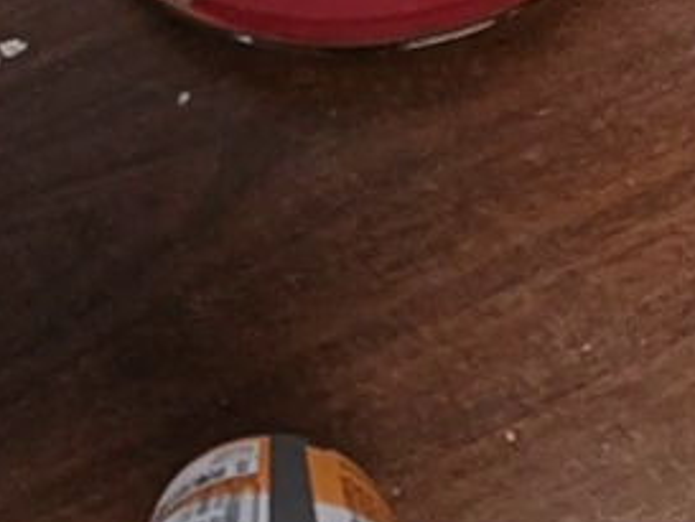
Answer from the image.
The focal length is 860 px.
Q1. does the spot at <141, 64> exceed 50 centimetres in distance from the camera
True or false?
A1. false

Q2. How much distance separates the camera from the spot at <375, 21>? (Unit: cm) Just the number.
A2. 20.2

Q3. How far does the spot at <77, 87> lie from the point of view of this shot? (Unit: cm) Just the number.
A3. 22.5

Q4. How far off is the spot at <128, 385> from whoever took this picture? (Unit: cm) Just the number.
A4. 21.2

Q5. What's the camera's distance to the spot at <650, 156>? (Unit: cm) Just the number.
A5. 21.5

Q6. Estimate the distance from the camera to the spot at <24, 98>. (Unit: cm) Just the number.
A6. 22.6

